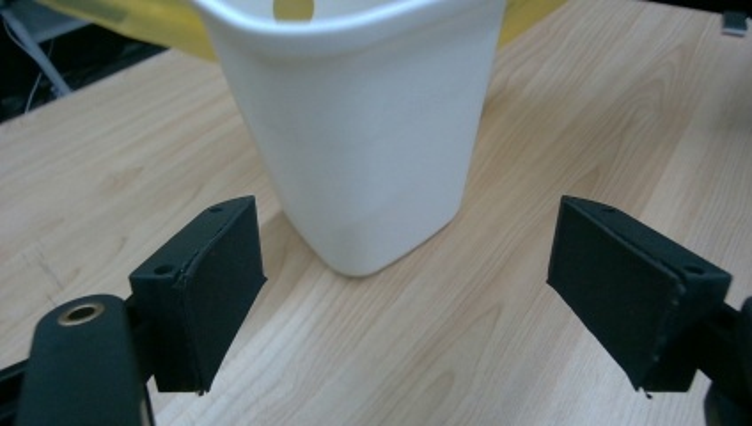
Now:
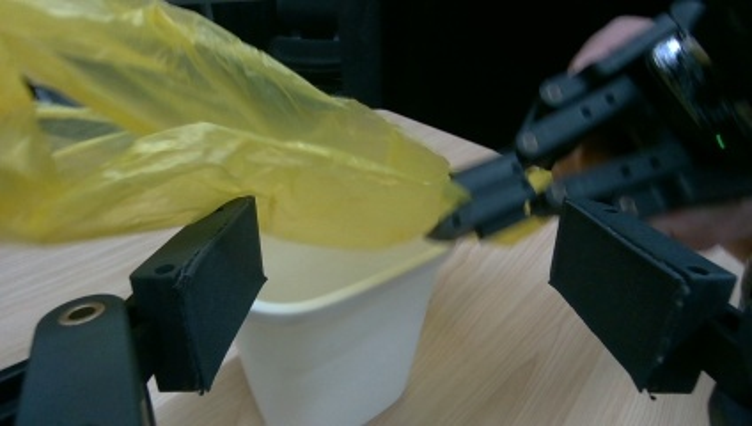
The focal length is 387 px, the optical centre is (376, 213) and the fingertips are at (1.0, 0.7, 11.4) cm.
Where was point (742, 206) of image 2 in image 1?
out of view
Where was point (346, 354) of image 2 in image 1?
[403, 137]
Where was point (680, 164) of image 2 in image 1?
out of view
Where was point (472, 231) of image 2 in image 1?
out of view
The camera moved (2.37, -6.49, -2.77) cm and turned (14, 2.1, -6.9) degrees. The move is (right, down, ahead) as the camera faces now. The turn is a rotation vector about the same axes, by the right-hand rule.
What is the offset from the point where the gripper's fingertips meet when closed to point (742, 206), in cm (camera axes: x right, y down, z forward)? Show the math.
Same point in image 1: out of view, so can't triangulate
Depth by eye ≈ 14.1 cm
Right of the camera ≈ 13.5 cm
Down from the camera ≈ -0.2 cm
Offset = (right, down, depth) − fingertips = (13.5, -0.2, 14.1) − (1.0, 0.7, 11.4) = (12.5, -0.9, 2.7) cm
Is that point where the fingertips would close? no
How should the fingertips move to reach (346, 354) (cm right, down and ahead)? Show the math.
Same point in image 1: (403, 137)
Lens distortion: small
With the camera's turn undone = (403, 137) rotated by (-14, -2.1, 6.9) degrees = (392, 235)
Parallax in y = 235 − 354 = -119 px
Pixels from centre = 235 − 213 = 22 px
Depth = (focal length × move down − pixels from centre × move ahead) / parallax = (387 × (-6.49) − 22 × (-2.77)) / (-119) = (-2511.63 − (-60.94)) / (-119) = -2450.69 / (-119) = 20.6 cm
Right of the camera = (x − centre x) × depth / focal length = (346 − 376) × 20.6 / 387 = -1.6 cm
Down from the camera = (y − centre y) × depth / focal length = (354 − 213) × 20.6 / 387 = 7.5 cm
Offset = (right, down, depth) − fingertips = (-1.6, 7.5, 20.6) − (1.0, 0.7, 11.4) = (-2.6, 6.8, 9.2) cm
Is that point where the fingertips would close? no
